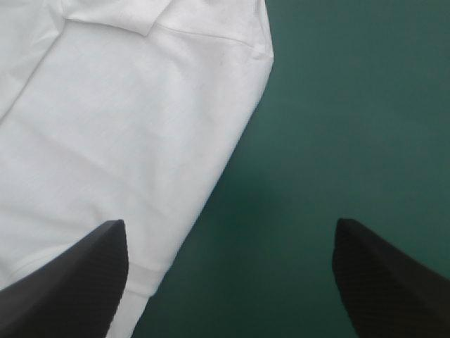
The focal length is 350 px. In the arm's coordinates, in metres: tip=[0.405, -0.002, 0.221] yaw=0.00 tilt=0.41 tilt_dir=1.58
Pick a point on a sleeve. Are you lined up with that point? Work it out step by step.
Sleeve: at (135, 15)
Where the gripper would land: (225, 204)
Offset right in the picture ≈ -0.073 m
Offset up in the picture ≈ 0.144 m
Picture right, in the arm's axes = (cos(yaw), sin(yaw)) = (cos(0.00), sin(0.00)) = (1.000, 0.000)
Picture up, in the arm's axes = (-sin(yaw), cos(yaw)) = (0.000, 1.000)
Move = offset right * picture right + offset up * picture up = -0.073 * (1.000, 0.000) + 0.144 * (0.000, 1.000) = (-0.073, 0.144) m
Target = tip + move = (0.405, -0.002) + (-0.073, 0.144) = (0.332, 0.142) m
Length of the move = sqrt((-0.073)^2 + 0.144^2) = 0.161 m
Lined up (within 0.02 m)? 0.161 >= 0.02, so no
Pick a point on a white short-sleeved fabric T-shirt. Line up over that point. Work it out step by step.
White short-sleeved fabric T-shirt: at (130, 98)
Where the gripper would land: (225, 204)
Offset right in the picture ≈ -0.075 m
Offset up in the picture ≈ 0.080 m
Picture right, in the arm's axes = (cos(yaw), sin(yaw)) = (cos(0.00), sin(0.00)) = (1.000, 0.000)
Picture up, in the arm's axes = (-sin(yaw), cos(yaw)) = (0.000, 1.000)
Move = offset right * picture right + offset up * picture up = -0.075 * (1.000, 0.000) + 0.080 * (0.000, 1.000) = (-0.075, 0.080) m
Target = tip + move = (0.405, -0.002) + (-0.075, 0.080) = (0.330, 0.078) m
Length of the move = sqrt((-0.075)^2 + 0.080^2) = 0.110 m
Already lined up (within 0.02 m)? 0.110 >= 0.02, so no
